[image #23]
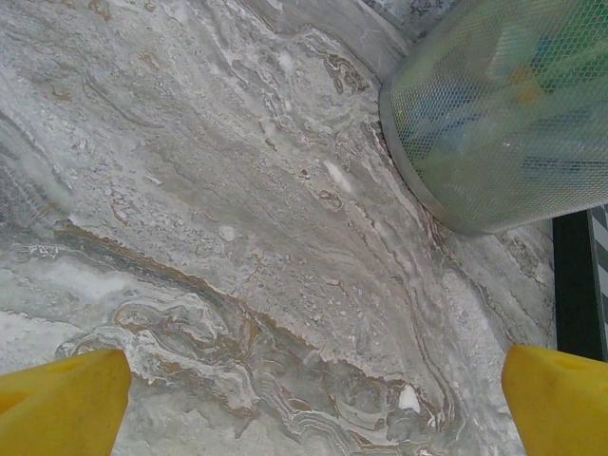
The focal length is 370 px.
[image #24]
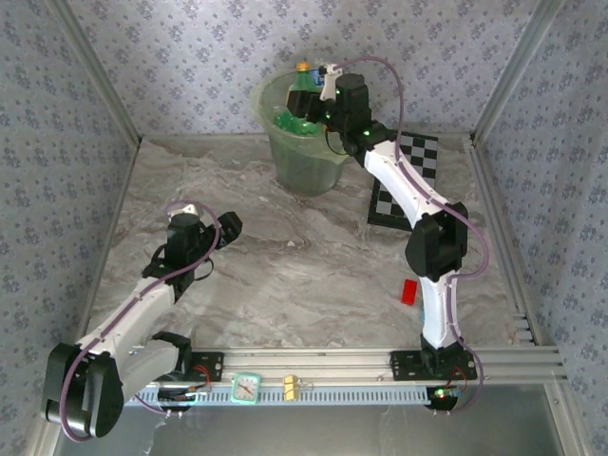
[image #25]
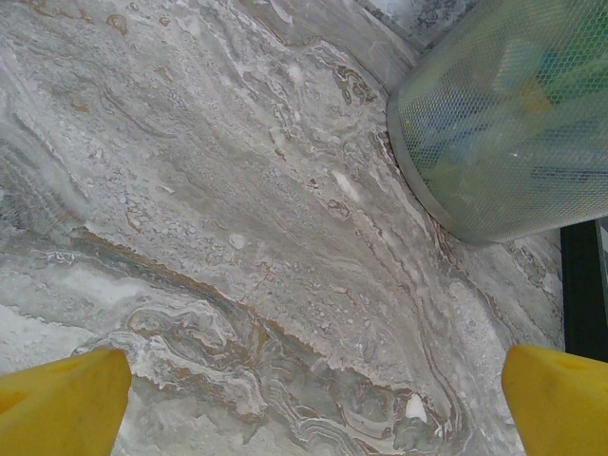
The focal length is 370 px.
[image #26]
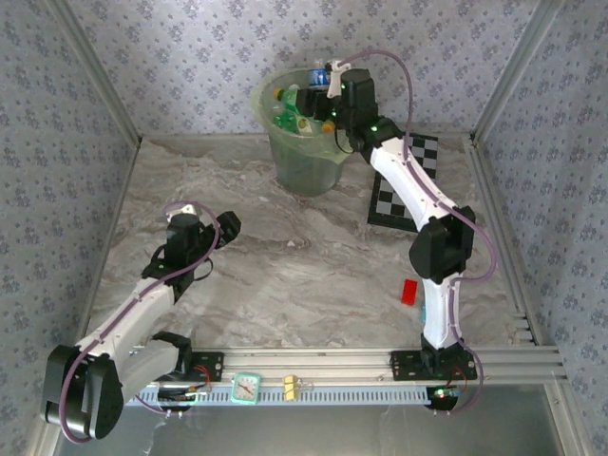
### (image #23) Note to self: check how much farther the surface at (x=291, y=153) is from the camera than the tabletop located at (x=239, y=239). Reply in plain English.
Relative to the tabletop located at (x=239, y=239), the surface at (x=291, y=153) is further back by 49 millimeters.

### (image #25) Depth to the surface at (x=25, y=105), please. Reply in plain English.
The depth of the surface at (x=25, y=105) is 199 millimeters.

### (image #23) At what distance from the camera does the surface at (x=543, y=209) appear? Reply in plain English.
Looking through the camera, the surface at (x=543, y=209) is about 322 millimeters away.

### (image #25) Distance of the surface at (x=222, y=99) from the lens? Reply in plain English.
The estimated depth of the surface at (x=222, y=99) from the camera is 273 millimeters.

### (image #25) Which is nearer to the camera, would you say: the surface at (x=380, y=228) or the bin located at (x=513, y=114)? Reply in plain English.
Of the two, the surface at (x=380, y=228) and the bin located at (x=513, y=114), the one nearest the camera is the bin located at (x=513, y=114).

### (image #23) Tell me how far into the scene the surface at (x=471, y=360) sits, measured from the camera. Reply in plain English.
Looking through the camera, the surface at (x=471, y=360) is about 324 millimeters away.

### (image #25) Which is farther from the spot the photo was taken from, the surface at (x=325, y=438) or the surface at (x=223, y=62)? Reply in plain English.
Of the surface at (x=325, y=438) and the surface at (x=223, y=62), the more remote from the camera is the surface at (x=223, y=62).

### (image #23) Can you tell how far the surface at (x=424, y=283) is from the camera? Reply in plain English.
Along the camera's viewing axis, the surface at (x=424, y=283) is 324 millimeters out.

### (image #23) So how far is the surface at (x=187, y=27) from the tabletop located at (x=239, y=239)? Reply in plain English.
The surface at (x=187, y=27) and the tabletop located at (x=239, y=239) are 165 millimeters apart.

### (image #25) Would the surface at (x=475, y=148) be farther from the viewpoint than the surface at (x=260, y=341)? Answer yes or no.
yes

